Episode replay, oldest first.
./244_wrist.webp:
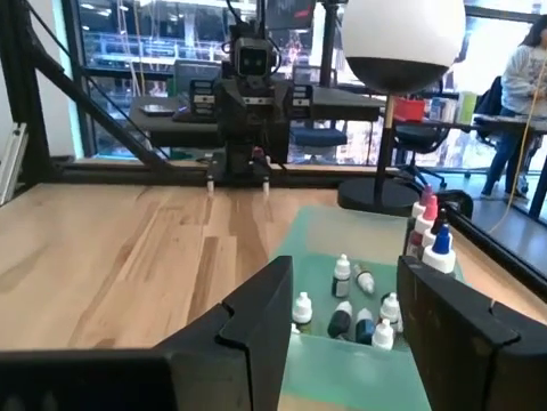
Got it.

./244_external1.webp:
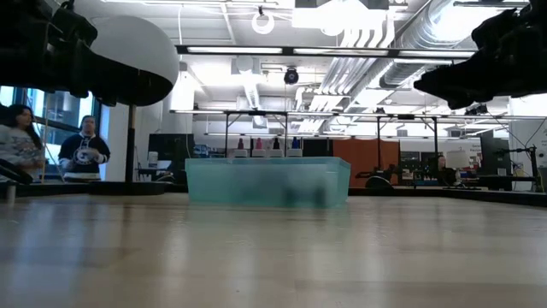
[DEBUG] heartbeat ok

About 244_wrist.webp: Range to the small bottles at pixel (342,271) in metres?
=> About 0.40 m.
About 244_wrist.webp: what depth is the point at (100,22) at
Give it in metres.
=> About 3.29 m.
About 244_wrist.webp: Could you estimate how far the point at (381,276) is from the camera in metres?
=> About 0.45 m.
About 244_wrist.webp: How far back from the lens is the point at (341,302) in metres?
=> About 0.40 m.
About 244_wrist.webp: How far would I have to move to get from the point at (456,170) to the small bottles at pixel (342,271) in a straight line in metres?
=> About 3.81 m.
